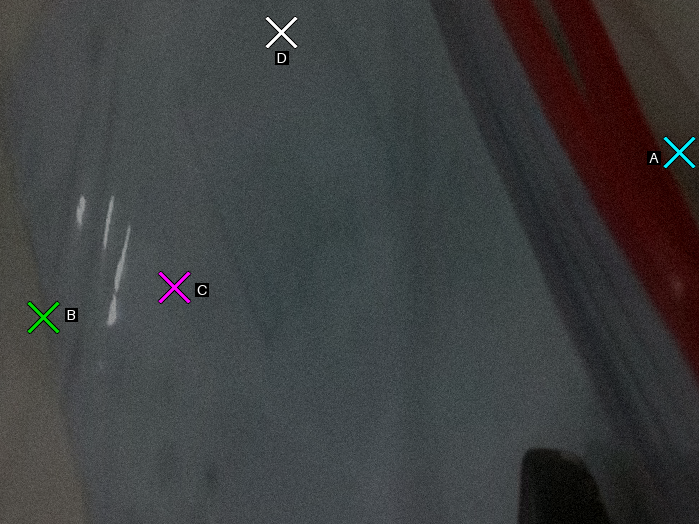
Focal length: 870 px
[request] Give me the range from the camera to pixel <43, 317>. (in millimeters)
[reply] Roughly 323 mm.
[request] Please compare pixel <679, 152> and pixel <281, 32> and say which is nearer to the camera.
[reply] Pixel <679, 152> sits closer.
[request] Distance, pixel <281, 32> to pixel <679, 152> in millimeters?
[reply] Estimated: 109 mm.
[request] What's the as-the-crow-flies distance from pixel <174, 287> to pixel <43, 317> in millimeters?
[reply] Estimated: 98 mm.
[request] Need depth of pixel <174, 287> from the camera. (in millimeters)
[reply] 249 mm.
